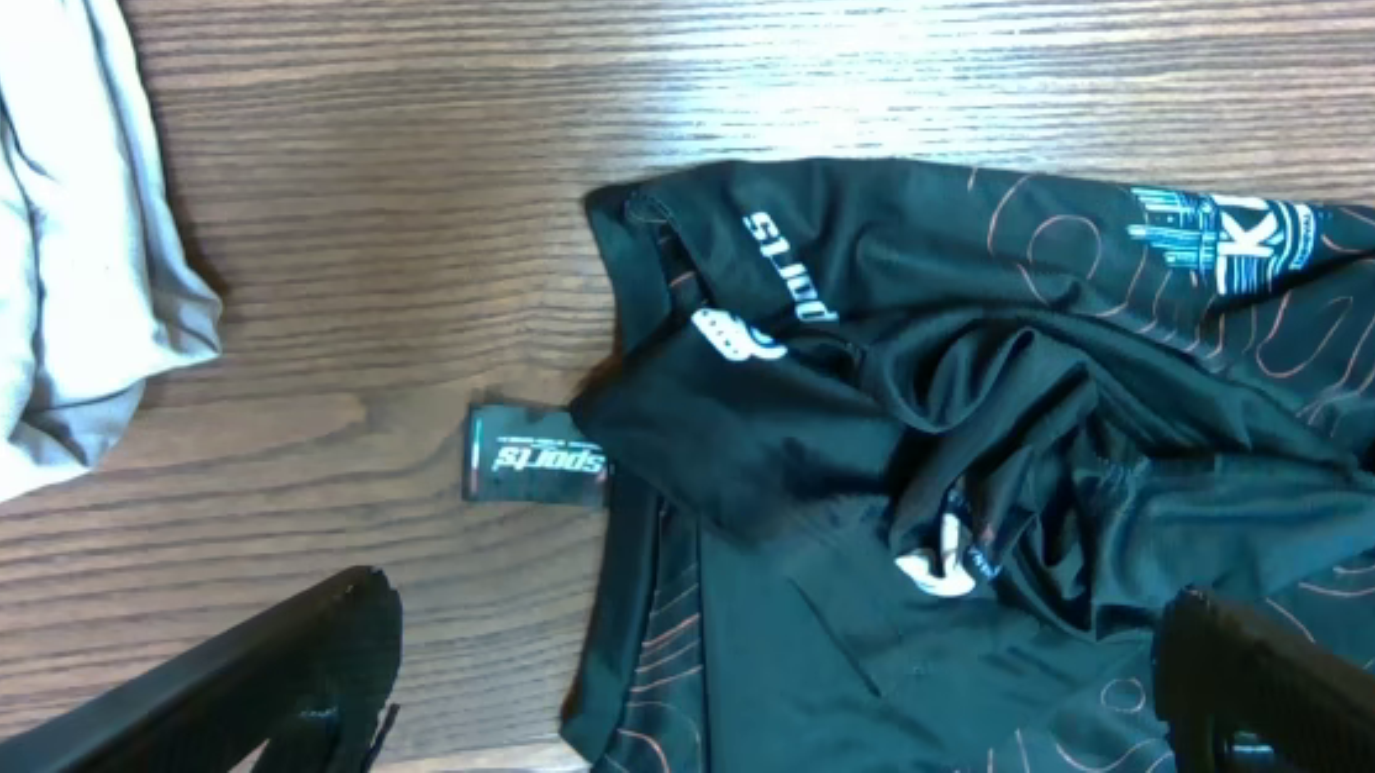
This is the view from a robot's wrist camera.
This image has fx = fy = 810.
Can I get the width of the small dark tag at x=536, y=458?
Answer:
roughly 4.1cm
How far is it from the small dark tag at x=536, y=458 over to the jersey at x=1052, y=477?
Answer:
roughly 16.5cm
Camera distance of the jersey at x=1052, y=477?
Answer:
roughly 26.3cm
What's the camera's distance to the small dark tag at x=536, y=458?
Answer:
roughly 24.4cm
